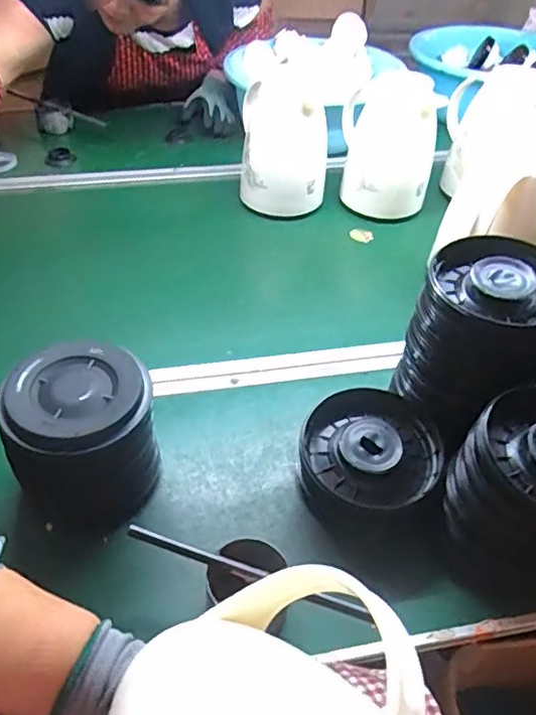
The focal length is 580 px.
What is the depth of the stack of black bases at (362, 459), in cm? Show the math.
Endpoints: (298, 457), (444, 457)
Physical size ≈ 14.8 cm
Apparent size = 444 − 298 = 146 px
Depth = focal length × physical size ÷ apparent size = 580 × 14.8 ÷ 146 = 58.8 cm
